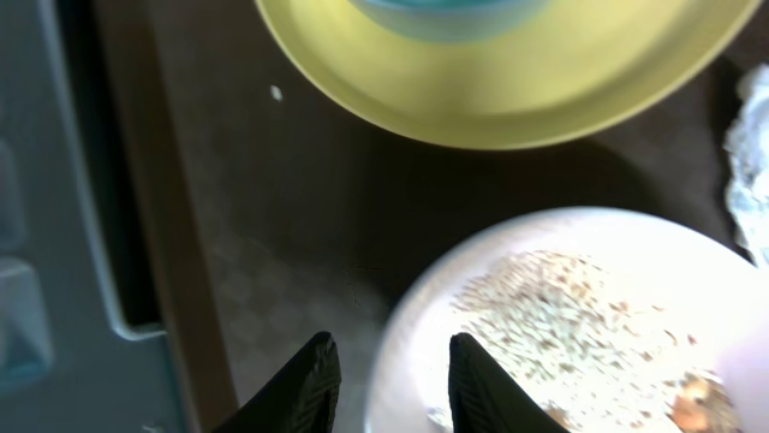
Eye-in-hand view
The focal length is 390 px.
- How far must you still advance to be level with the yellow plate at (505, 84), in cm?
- about 8.0cm
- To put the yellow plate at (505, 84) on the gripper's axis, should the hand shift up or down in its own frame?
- up
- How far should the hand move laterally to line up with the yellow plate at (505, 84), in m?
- 0.044m right
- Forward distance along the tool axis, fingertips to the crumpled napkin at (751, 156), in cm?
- about 5.1cm
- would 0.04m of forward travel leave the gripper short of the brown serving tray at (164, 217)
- yes
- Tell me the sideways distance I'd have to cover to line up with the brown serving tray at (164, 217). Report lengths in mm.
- 94mm left
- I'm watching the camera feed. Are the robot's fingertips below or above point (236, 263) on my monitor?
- below
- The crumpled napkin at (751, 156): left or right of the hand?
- right
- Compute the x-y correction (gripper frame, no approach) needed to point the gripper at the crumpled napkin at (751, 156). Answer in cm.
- 11.9cm right, 3.5cm up
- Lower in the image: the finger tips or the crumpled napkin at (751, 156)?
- the finger tips
